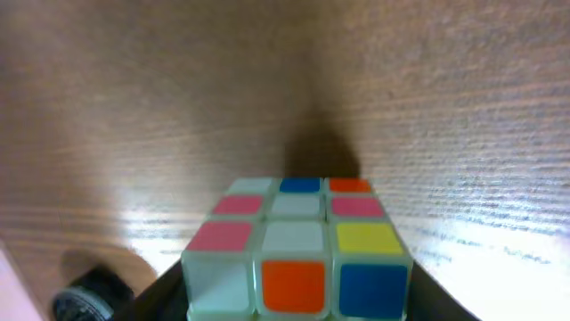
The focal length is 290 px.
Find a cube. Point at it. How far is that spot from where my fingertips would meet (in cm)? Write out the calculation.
Where the fingertips would meet: at (281, 265), depth: about 9.5 cm
Cube: at (372, 262), depth: about 6.9 cm
Ahead = object depth - fingertip depth = 6.9 - 9.5 = -2.6 cm
Right of the fingertips: about 2.2 cm
Down from the fingertips: about -1.0 cm
Distance = sqrt(ahead^2 + right^2 + down^2) = sqrt((-2.6)^2 + 2.2^2 + (-1.0)^2) = 3.5 cm
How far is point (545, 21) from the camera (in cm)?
9.4
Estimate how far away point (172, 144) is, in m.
0.149
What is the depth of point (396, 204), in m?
0.126
